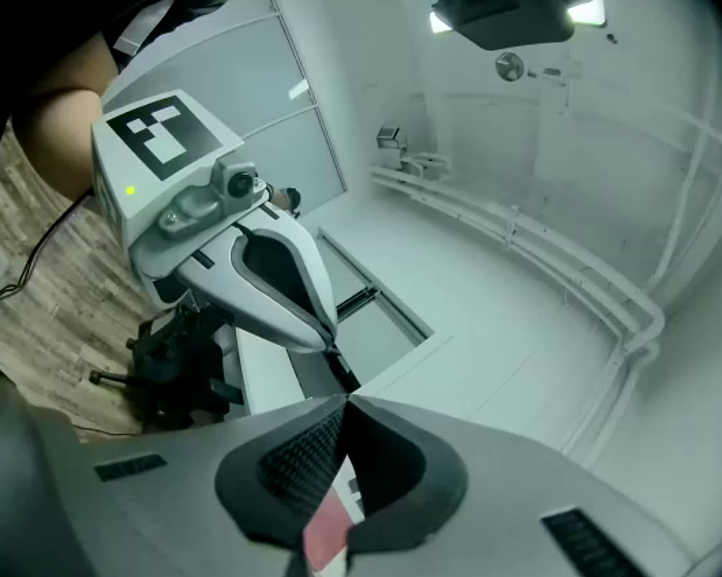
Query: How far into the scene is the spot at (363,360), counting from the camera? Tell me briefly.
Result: Maybe 1.61 m.
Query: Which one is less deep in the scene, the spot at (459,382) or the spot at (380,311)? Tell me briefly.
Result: The spot at (459,382) is the nearer one.
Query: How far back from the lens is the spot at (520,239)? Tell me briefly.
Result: Its depth is about 1.42 m.
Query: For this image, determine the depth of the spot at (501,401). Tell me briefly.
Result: About 1.04 m.
